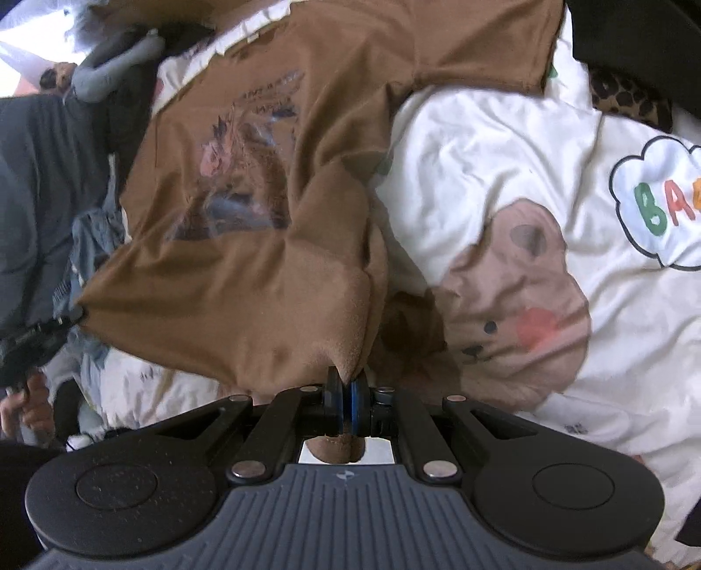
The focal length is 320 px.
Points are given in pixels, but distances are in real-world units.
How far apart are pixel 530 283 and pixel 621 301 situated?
0.08m

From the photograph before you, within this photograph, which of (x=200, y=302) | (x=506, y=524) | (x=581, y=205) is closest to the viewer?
(x=506, y=524)

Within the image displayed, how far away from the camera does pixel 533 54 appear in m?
0.20

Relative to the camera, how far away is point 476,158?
0.24m

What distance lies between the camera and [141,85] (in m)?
0.52

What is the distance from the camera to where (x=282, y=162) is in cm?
34.1

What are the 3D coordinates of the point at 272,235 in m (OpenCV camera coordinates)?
(-0.077, -0.067, 0.337)

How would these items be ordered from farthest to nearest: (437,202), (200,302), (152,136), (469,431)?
(152,136), (200,302), (437,202), (469,431)

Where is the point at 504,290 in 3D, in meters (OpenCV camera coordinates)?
(0.124, -0.006, 0.234)

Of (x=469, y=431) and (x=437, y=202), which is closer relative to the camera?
(x=469, y=431)

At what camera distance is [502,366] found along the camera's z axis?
0.780ft

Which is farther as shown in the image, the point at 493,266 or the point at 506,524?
the point at 493,266

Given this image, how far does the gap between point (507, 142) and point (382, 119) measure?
0.12 meters

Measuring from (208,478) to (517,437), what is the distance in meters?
0.07

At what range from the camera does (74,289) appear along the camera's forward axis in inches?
22.58

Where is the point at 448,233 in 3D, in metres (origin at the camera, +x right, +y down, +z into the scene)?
(0.084, -0.053, 0.255)

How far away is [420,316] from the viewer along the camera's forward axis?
0.26m

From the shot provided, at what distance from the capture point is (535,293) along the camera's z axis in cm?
22.4

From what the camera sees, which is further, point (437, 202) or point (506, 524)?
point (437, 202)

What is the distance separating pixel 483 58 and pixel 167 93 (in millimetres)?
634

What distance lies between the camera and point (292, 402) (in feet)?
0.30

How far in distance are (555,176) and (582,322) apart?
116 mm

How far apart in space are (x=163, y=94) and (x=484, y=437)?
2.589 ft
